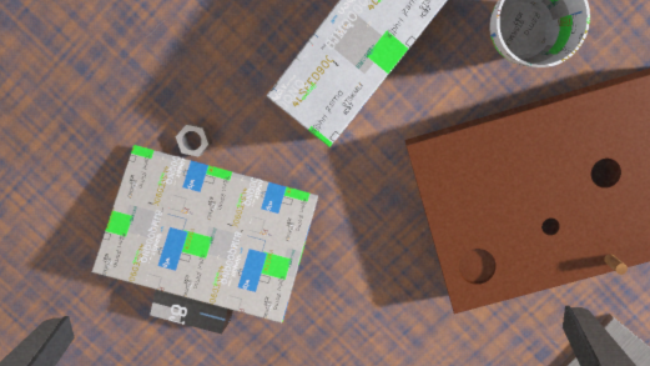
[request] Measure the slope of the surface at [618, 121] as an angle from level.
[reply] 0 deg
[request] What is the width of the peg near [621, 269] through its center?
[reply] 0.7cm
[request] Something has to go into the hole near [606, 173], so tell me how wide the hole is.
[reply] 1.9cm
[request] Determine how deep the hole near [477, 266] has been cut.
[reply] 0.6cm
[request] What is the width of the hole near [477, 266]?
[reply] 2.4cm
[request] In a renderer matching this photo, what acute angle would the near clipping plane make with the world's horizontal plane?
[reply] 11 deg
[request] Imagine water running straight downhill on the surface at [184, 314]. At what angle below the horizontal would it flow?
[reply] 0 deg
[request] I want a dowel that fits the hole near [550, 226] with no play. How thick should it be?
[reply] 1.1cm
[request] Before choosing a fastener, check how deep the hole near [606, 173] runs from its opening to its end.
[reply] 2.9cm
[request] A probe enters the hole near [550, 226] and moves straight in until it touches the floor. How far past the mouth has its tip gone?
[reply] 1.9cm
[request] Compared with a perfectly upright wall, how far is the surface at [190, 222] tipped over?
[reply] 70 deg
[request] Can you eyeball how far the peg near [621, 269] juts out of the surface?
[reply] 2.2cm
